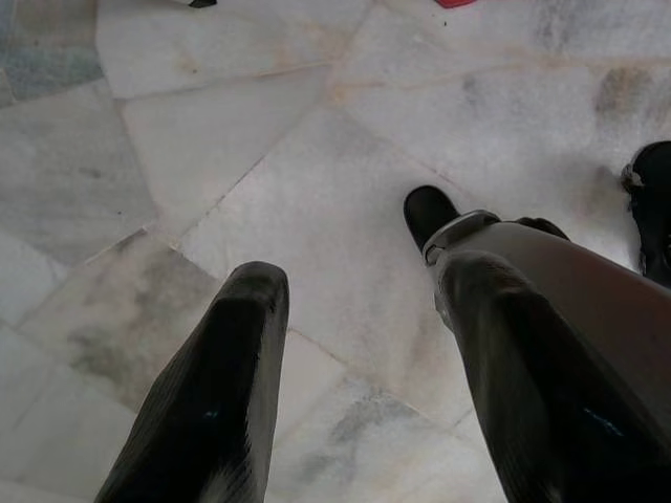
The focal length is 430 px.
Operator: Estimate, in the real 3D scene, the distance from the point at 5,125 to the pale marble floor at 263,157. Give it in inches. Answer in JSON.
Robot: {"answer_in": 17.5}
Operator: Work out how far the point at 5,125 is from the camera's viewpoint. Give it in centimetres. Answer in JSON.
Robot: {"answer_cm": 69.8}
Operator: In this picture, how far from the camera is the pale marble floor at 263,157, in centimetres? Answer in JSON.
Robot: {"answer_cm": 64.1}
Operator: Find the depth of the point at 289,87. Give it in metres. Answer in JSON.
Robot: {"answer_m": 0.620}
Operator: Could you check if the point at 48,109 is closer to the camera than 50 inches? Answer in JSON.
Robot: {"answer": true}
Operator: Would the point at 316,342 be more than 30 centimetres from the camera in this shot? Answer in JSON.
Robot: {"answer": true}
